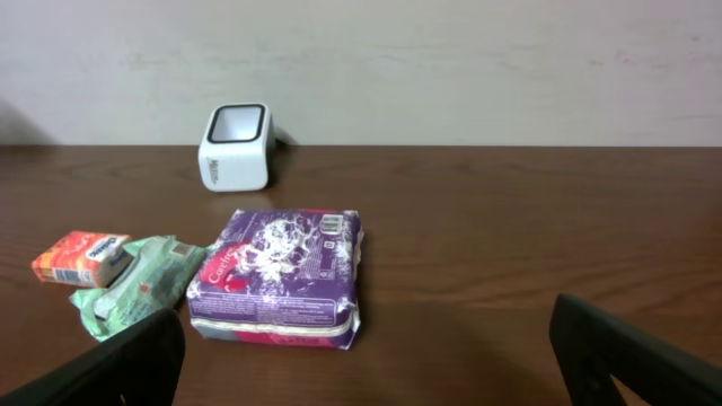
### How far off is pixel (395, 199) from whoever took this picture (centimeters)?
46.0 centimeters

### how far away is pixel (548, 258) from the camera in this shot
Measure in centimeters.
35.7 centimeters

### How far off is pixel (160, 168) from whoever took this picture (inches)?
22.1 inches

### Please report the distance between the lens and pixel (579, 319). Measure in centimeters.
8.4 centimeters

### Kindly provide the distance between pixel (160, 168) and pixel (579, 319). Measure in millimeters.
601 millimeters

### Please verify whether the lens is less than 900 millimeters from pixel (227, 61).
yes

